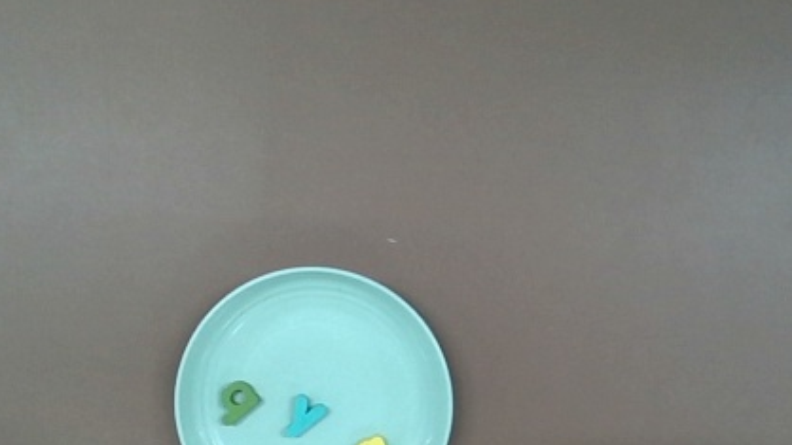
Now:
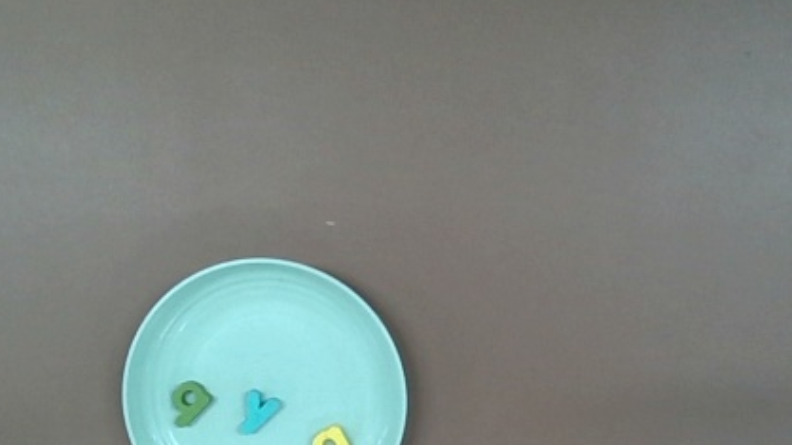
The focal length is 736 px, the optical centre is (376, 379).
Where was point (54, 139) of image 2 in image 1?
[131, 135]
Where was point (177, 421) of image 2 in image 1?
[223, 419]
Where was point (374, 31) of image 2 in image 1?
[451, 63]
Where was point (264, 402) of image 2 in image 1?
[311, 407]
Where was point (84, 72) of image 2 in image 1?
[168, 75]
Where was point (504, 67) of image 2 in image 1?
[571, 108]
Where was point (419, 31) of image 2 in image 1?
[494, 67]
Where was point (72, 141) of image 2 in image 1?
[149, 139]
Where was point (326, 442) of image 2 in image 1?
out of view
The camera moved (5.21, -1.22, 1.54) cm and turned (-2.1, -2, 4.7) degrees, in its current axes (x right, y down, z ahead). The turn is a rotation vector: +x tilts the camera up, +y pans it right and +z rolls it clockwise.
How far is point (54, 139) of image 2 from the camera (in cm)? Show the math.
In image 1: (131, 135)
Lens distortion: small
With the camera's turn undone = (131, 135) rotated by (2.1, 2, -4.7) degrees = (136, 128)
Disparity in x = 136 − 54 = 82 px
Pixels from centre = 136 − 376 = -240 px
Depth = (focal length × move right − pixels from centre × move ahead) / disparity = (736 × 5.21 − (-240) × 1.54) / 82 = (3834.56 − (-369.6)) / 82 = 4204.16 / 82 = 51.3 cm
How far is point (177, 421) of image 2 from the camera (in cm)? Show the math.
In image 1: (223, 419)
Lens distortion: small
With the camera's turn undone = (223, 419) rotated by (2.1, 2, -4.7) degrees = (252, 403)
Disparity in x = 252 − 177 = 75 px
Pixels from centre = 252 − 376 = -124 px
Depth = (focal length × move right − pixels from centre × move ahead) / disparity = (736 × 5.21 − (-124) × 1.54) / 75 = (3834.56 − (-190.96)) / 75 = 4025.52 / 75 = 53.7 cm
